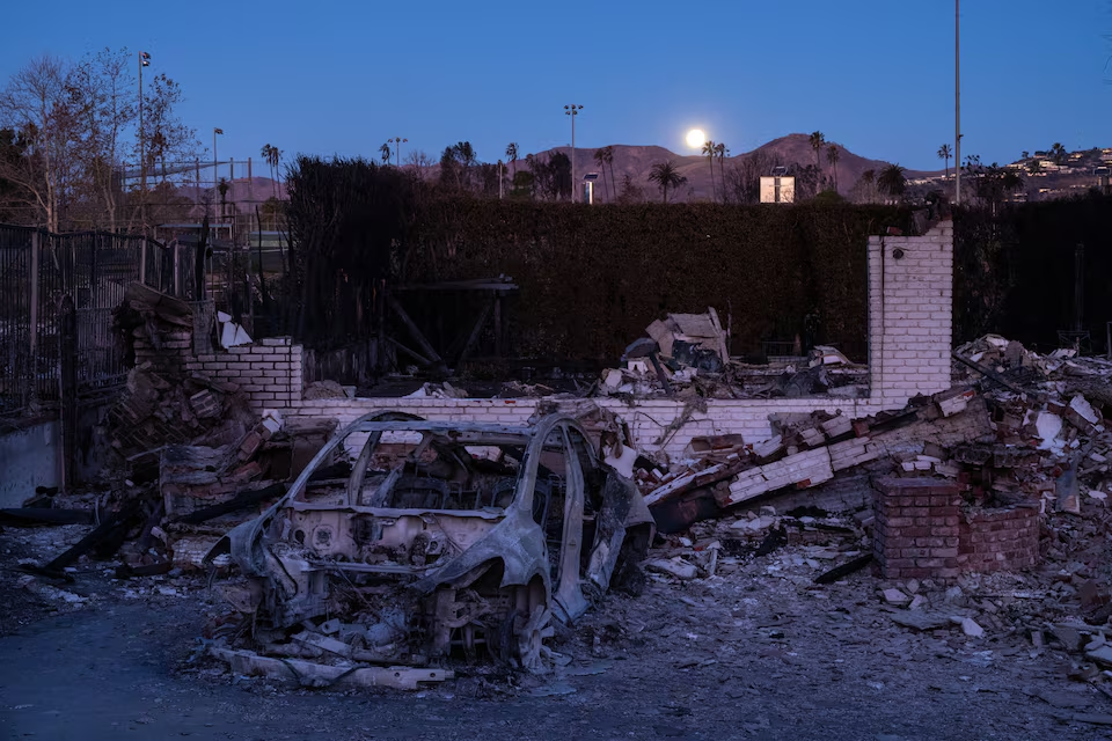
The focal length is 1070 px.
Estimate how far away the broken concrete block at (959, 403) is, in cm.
1038.3
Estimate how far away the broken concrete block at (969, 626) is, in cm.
697.9
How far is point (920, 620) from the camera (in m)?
7.21
